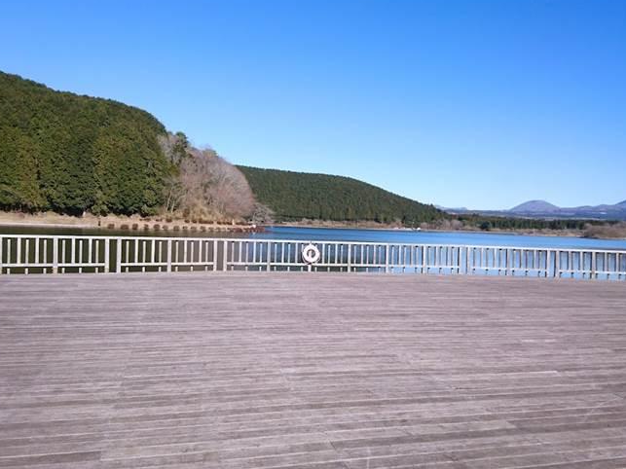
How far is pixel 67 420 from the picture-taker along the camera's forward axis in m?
2.96

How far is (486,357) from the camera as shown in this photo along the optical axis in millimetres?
4681

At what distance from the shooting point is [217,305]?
21.5 ft

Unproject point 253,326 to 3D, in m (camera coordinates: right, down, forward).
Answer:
(-0.56, 0.87, 5.47)

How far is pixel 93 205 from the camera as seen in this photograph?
47205mm

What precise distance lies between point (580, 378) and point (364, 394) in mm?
1718

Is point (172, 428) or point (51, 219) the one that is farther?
point (51, 219)

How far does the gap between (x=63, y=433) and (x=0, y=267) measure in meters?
8.06

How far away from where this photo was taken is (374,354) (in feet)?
15.1

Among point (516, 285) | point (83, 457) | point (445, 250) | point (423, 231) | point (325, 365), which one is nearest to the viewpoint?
point (83, 457)

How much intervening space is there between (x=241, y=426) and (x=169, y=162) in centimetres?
5592

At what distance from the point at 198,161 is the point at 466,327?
54610 millimetres

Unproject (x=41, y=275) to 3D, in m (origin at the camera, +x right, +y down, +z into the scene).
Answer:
(-4.05, 0.62, 8.66)

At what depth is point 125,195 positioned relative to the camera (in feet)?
158

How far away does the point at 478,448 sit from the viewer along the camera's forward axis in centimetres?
277

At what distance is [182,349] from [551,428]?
2698 millimetres

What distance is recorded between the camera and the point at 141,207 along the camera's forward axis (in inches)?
1907

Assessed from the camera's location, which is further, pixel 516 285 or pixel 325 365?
pixel 516 285

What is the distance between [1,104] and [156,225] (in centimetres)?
1881

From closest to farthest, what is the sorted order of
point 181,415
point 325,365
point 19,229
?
point 181,415
point 325,365
point 19,229

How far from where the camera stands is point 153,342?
15.6ft

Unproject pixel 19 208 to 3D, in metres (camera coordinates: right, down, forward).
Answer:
(-22.32, -1.96, 44.26)

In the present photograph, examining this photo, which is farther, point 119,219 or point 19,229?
point 119,219
